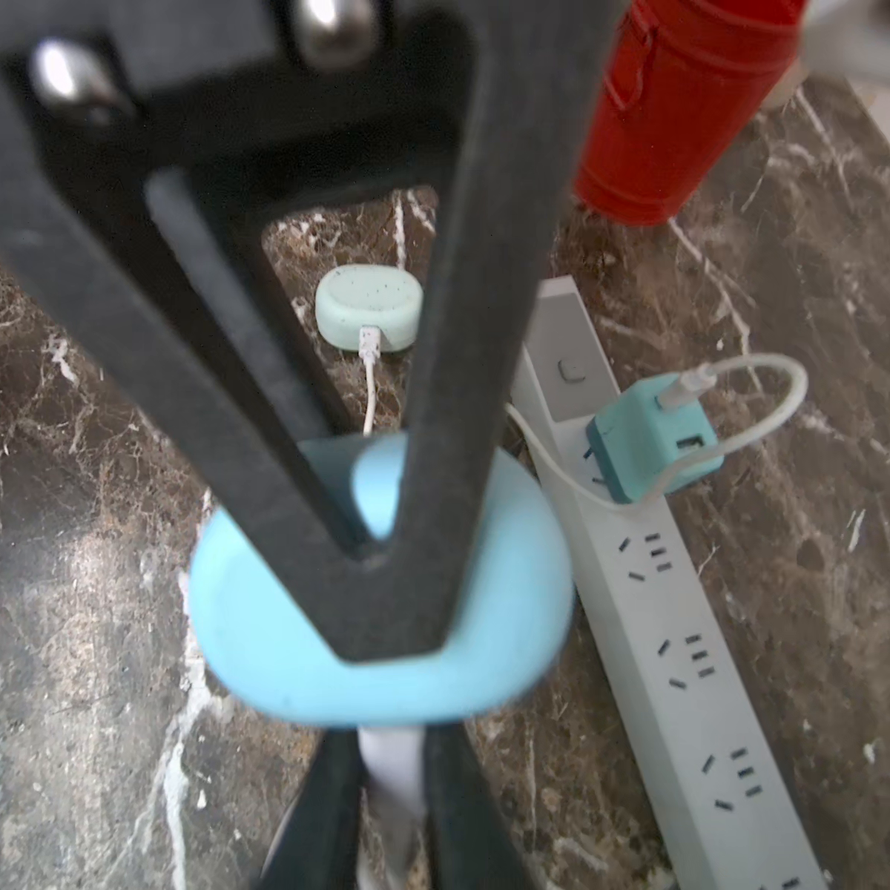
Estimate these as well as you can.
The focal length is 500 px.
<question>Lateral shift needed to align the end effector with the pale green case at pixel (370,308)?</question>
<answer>1.3 cm to the left.</answer>
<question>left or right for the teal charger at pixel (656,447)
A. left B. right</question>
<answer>B</answer>
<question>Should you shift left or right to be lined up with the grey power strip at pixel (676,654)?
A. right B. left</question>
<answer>A</answer>
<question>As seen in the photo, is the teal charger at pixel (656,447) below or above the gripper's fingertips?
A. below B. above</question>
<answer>B</answer>
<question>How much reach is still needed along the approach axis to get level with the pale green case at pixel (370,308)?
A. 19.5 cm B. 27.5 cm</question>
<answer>A</answer>
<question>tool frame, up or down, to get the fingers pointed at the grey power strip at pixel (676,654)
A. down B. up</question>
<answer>A</answer>
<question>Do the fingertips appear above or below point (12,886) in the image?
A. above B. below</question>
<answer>A</answer>
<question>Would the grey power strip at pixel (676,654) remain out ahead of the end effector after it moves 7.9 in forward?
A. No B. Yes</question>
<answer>A</answer>
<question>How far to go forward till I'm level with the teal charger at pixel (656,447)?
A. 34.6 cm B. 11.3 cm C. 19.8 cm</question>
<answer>B</answer>
